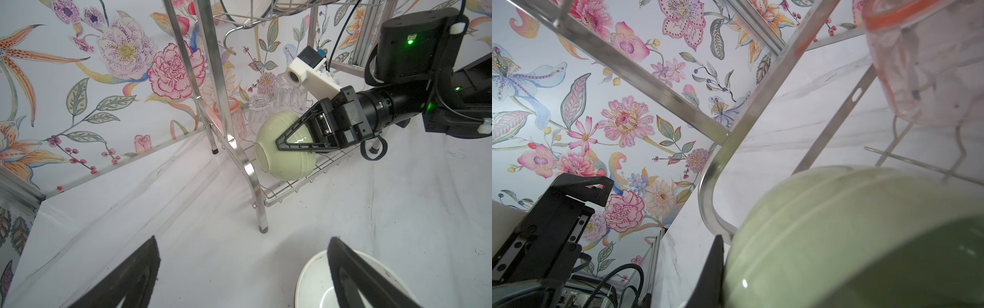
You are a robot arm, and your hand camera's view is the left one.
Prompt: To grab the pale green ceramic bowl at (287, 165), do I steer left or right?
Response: For the pale green ceramic bowl at (287, 165), it's right.

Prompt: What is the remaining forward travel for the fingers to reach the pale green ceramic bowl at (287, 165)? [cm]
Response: 16 centimeters.

